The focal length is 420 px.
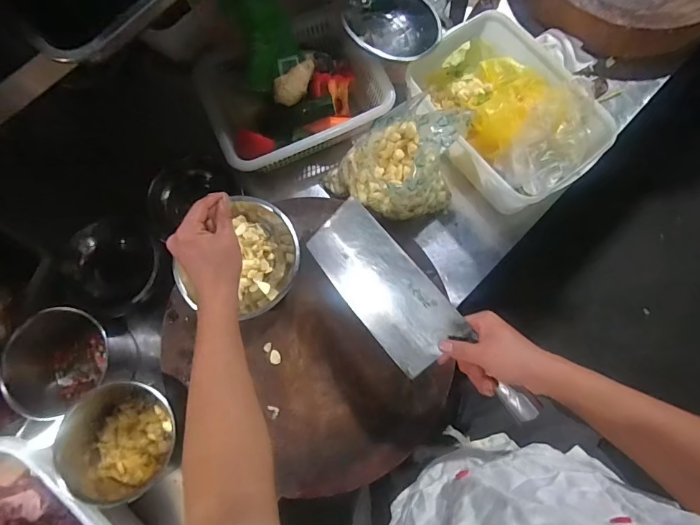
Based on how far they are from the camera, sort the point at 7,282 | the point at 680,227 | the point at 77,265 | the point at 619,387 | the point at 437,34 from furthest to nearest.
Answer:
1. the point at 680,227
2. the point at 437,34
3. the point at 77,265
4. the point at 7,282
5. the point at 619,387

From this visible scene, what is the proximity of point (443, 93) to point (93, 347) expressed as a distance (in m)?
0.759

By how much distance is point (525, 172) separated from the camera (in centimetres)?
63.5

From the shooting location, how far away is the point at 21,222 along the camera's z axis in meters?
0.663

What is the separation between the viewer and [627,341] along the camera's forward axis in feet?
5.714

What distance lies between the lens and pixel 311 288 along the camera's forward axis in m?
0.634

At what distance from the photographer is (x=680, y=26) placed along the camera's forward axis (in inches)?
30.25

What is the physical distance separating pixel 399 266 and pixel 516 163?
289mm

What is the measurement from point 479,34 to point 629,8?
0.288m

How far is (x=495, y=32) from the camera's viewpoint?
75.9 centimetres

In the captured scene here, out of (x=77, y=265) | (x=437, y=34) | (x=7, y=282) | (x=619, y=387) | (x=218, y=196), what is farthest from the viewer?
(x=437, y=34)

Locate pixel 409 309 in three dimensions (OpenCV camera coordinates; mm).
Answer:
(75, 59, 518)

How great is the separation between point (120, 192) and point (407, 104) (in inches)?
19.50

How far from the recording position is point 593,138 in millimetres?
697

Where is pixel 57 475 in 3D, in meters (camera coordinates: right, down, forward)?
(-0.377, 0.274, 0.534)

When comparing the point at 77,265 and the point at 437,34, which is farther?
the point at 437,34

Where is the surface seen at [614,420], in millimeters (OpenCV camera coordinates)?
(252, 151, 395)

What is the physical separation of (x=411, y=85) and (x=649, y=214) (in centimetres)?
142.1

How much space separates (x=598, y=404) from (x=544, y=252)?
183.1 centimetres

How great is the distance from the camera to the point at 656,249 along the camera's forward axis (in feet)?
5.401

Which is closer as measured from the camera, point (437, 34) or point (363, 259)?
point (363, 259)

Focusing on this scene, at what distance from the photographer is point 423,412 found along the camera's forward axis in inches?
23.19

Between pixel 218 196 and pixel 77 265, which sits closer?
pixel 218 196
